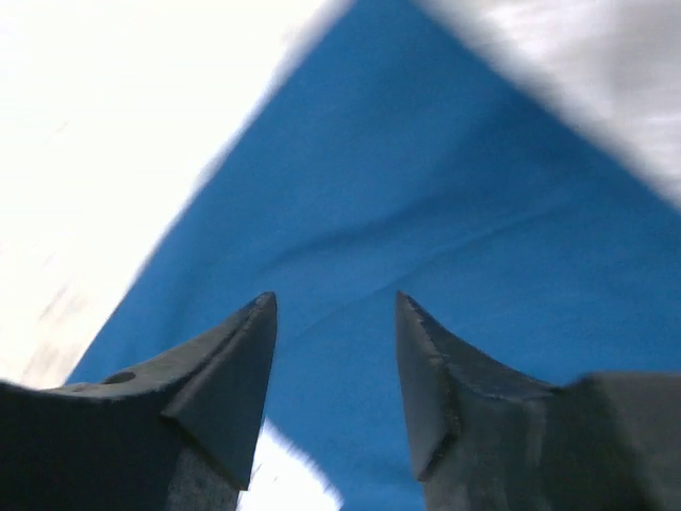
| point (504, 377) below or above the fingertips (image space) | Below. |
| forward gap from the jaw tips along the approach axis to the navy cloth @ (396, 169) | 10 cm. |
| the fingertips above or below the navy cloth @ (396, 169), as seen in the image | Below. |
